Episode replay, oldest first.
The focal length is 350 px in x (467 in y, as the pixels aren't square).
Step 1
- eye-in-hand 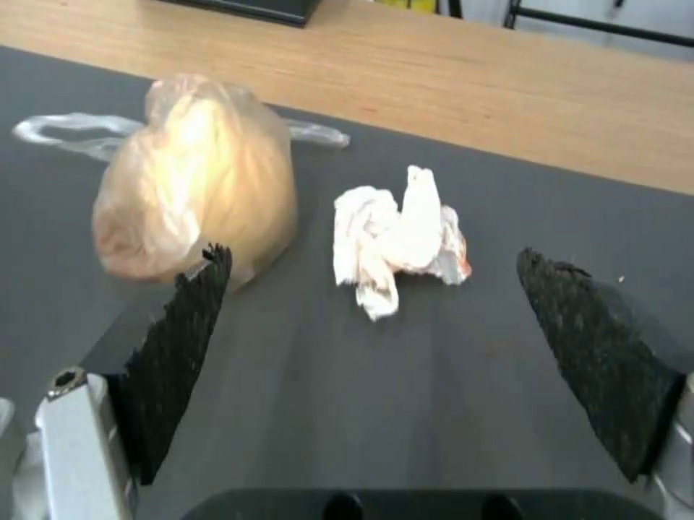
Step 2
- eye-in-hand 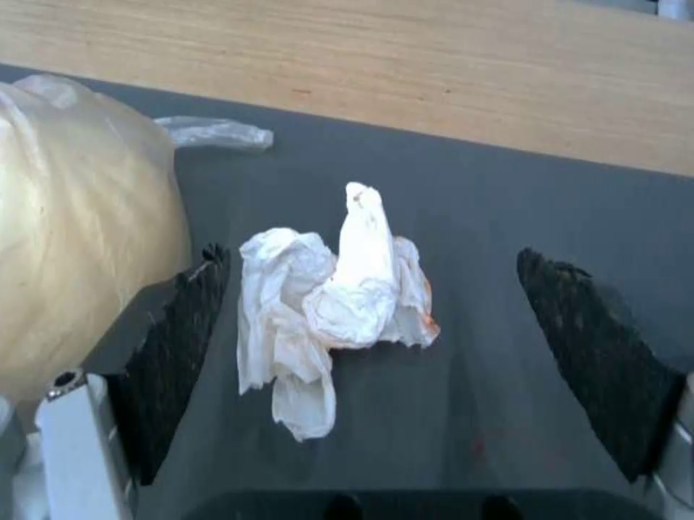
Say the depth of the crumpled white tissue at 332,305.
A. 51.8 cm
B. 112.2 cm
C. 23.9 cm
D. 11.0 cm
D.
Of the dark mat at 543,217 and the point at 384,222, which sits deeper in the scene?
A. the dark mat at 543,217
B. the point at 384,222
A.
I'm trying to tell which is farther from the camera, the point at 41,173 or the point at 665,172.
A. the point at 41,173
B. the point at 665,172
B.
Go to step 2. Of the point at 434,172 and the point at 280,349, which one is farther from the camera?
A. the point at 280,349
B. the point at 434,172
B.
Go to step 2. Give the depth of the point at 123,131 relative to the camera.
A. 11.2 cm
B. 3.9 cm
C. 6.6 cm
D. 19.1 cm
A.
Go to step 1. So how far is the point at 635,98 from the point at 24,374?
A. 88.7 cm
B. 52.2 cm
B.
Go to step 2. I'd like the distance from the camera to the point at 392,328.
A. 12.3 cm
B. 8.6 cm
A.
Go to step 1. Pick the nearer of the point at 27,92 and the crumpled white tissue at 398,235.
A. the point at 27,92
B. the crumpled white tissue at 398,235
B.
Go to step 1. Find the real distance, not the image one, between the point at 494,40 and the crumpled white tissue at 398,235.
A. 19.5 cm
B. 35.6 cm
B.
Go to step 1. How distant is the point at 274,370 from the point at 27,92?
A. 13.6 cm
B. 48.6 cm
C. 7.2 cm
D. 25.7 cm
D.
